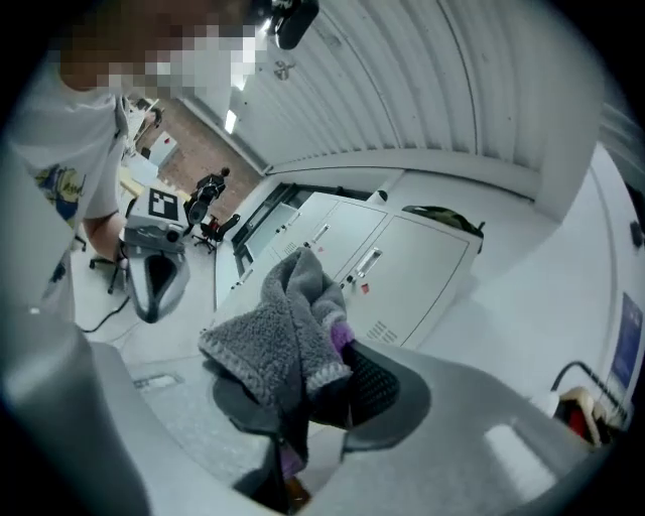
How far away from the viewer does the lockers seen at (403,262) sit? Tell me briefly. Close to 0.41 m.
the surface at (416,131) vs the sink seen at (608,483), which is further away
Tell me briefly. The camera can't see the sink from here.
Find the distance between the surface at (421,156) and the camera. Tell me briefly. It's about 1.10 m away.
